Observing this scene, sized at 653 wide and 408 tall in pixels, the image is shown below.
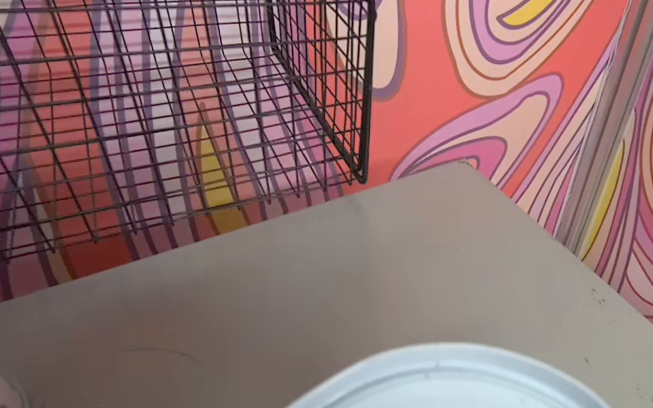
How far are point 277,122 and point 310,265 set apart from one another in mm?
235

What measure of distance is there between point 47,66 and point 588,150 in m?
0.558

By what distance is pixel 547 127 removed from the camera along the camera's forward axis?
523mm

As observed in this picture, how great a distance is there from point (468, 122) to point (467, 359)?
443mm

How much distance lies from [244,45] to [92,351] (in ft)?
0.829

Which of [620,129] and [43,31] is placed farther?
[620,129]

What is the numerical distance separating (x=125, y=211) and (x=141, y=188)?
0.077 ft

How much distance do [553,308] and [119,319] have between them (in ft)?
0.545

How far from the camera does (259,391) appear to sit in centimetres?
16.0

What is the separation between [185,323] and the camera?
0.610 ft

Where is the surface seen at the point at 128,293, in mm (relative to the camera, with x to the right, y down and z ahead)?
(-71, 33, 200)

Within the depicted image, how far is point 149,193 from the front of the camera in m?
0.415

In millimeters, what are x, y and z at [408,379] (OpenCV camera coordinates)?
(14, 27, 74)

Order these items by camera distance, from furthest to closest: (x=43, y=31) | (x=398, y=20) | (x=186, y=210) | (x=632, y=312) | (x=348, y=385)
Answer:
(x=186, y=210) > (x=398, y=20) > (x=43, y=31) > (x=632, y=312) > (x=348, y=385)

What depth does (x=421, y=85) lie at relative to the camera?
44.1 cm

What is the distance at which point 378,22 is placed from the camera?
398 millimetres

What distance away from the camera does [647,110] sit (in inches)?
19.05

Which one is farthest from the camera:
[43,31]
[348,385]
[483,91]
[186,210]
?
[483,91]

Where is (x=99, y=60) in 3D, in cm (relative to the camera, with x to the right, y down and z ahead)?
(-14.1, -8.7, 35.9)

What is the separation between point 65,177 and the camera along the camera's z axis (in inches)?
14.58

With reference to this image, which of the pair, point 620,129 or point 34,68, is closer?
point 34,68

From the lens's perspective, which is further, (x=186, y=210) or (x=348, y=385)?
(x=186, y=210)

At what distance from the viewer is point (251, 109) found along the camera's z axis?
0.401m
